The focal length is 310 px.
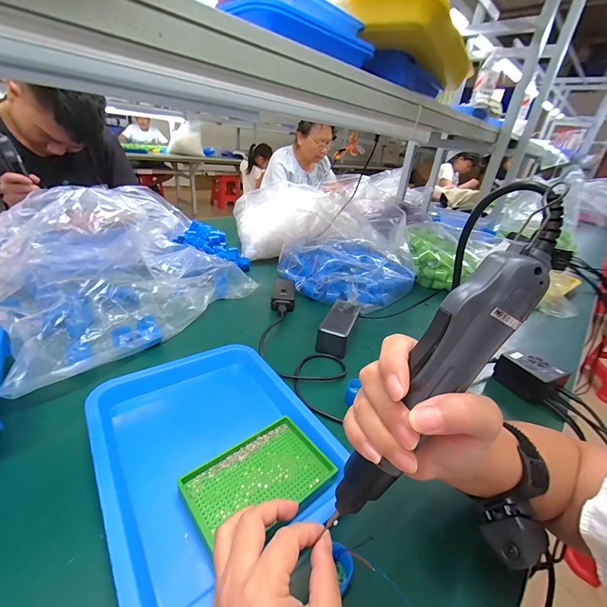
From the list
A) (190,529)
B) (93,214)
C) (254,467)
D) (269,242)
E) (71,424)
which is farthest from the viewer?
(269,242)

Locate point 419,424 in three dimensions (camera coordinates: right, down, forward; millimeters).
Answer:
(65, 68, 172)

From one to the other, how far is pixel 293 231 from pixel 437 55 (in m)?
0.477

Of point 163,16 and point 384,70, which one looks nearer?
point 163,16

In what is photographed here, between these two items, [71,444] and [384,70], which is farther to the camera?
[384,70]

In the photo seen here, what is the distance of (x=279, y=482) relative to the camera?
0.316m

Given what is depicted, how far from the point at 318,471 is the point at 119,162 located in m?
1.165

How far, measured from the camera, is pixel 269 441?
14.04 inches

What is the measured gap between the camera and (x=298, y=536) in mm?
218

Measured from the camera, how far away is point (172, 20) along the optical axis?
0.312 m

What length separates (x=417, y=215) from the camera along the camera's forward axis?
1.176m

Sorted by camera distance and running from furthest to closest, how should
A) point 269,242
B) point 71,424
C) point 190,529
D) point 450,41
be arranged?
point 269,242 → point 450,41 → point 71,424 → point 190,529

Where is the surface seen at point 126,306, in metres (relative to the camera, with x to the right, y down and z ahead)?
(-0.276, 0.005, 0.479)

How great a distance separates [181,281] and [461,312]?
552 mm

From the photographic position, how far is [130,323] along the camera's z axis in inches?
19.84

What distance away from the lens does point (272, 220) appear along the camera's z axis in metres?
0.978

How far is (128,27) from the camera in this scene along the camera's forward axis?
0.285 metres

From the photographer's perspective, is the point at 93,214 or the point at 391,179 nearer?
the point at 93,214

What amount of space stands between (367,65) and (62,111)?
0.710m

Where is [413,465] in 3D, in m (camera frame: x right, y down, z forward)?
(0.065, 0.096, 0.182)

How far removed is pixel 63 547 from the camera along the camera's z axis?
262 millimetres

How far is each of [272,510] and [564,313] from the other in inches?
37.56

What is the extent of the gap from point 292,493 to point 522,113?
200.2cm
